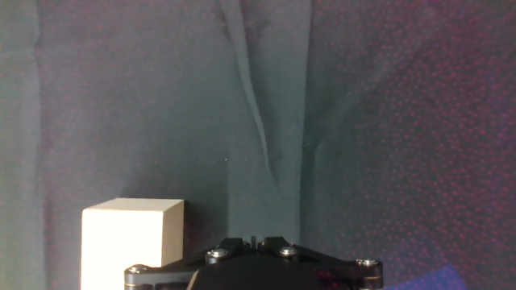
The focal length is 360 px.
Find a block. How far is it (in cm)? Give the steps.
Location: (131, 225)
Edges: (81, 244), (182, 244)
Size in pixels = 182 − 81 = 101 px
True size ≈ 7.7 cm
Depth = focal length × true size ÷ size in pixels = 360 × 7.7 ÷ 101 = 27.4 cm
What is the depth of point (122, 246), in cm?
25.9
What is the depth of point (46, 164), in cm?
32.3
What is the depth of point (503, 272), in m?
0.298
